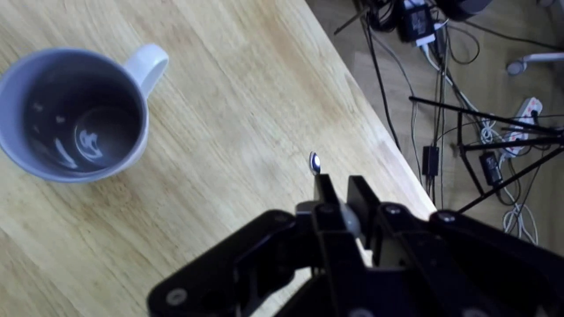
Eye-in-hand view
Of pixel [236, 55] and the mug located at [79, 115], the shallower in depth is the mug located at [79, 115].
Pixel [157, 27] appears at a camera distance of 33.9 centimeters.
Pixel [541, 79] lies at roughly 157.3 centimeters from the camera.
